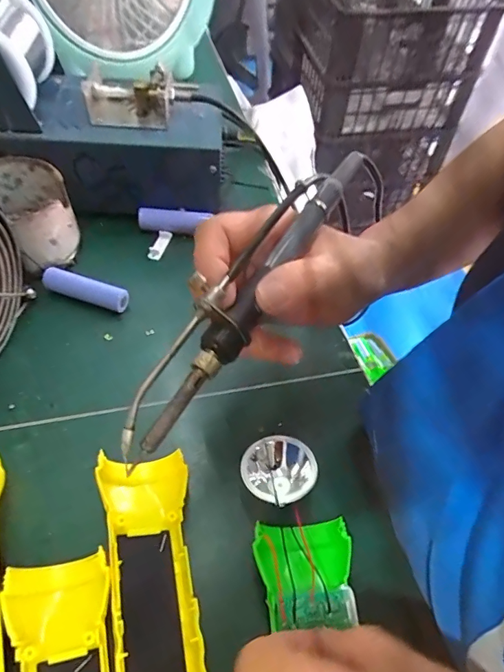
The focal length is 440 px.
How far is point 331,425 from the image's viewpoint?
313mm

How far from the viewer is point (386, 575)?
0.242m

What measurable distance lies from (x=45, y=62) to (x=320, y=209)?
0.295 meters

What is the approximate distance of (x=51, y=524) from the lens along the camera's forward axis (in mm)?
245

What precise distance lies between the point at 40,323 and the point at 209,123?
23.2cm

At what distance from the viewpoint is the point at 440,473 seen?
192 mm

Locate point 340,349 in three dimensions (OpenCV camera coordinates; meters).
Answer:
(0.069, 0.014, 0.351)

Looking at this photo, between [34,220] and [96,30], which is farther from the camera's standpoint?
[96,30]

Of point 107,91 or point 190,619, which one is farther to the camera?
point 107,91

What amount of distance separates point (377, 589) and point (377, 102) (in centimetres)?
124.2

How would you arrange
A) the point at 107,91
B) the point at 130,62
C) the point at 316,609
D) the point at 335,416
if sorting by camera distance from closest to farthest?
the point at 316,609
the point at 335,416
the point at 107,91
the point at 130,62

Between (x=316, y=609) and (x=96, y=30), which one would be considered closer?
(x=316, y=609)

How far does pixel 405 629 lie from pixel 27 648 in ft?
0.635

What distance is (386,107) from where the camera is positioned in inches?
48.64

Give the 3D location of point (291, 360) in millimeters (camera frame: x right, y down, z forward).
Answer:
(21, 16, 247)

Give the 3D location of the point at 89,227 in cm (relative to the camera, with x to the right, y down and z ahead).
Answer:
(-15.2, -9.6, 43.0)

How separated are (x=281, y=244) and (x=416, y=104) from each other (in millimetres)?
1207

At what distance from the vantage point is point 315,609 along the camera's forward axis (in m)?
0.205

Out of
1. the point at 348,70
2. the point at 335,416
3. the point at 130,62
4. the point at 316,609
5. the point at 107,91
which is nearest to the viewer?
the point at 316,609

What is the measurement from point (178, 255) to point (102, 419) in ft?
0.568

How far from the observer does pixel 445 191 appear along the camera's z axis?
32.0 cm

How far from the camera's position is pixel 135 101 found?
0.401 metres

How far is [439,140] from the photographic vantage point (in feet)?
4.429
